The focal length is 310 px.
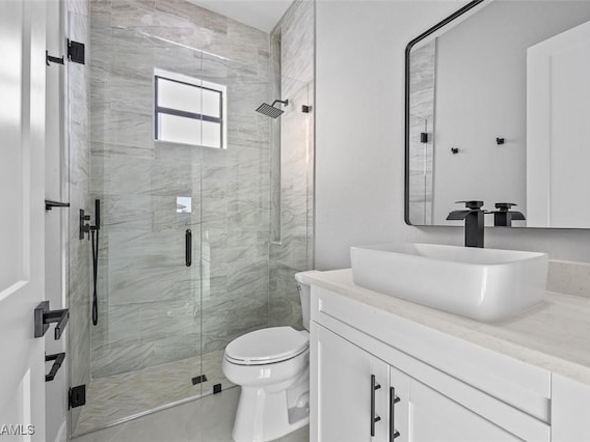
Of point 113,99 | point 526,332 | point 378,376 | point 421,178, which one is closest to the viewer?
point 526,332

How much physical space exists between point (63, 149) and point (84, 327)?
3.30 feet

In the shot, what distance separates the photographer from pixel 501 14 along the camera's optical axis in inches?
42.5

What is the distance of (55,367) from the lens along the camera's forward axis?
711mm

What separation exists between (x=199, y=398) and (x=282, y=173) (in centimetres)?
165

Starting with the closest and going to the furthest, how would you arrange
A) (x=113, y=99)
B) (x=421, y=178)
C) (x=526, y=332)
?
(x=526, y=332) < (x=421, y=178) < (x=113, y=99)

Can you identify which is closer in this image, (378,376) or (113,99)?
(378,376)

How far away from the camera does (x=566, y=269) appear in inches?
35.4

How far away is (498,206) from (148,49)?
2164 millimetres

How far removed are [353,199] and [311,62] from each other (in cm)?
111

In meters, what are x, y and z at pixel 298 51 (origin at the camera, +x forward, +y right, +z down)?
(2.37, 0.03, -1.31)

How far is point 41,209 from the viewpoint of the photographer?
733mm

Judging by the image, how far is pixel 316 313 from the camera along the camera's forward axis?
1183 mm

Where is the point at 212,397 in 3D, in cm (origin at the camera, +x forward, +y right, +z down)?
(193, -52, 111)

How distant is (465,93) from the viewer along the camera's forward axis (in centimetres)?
120

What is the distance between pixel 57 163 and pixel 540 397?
184 centimetres

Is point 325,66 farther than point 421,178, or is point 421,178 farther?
point 325,66

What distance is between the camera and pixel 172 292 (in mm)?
2057

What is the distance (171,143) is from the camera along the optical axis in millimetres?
2043

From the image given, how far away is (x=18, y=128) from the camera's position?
0.59m

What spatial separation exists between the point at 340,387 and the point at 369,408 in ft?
0.48

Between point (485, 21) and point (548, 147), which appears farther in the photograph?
point (485, 21)

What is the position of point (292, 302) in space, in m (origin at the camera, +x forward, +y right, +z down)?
(2.24, -0.02, 0.60)
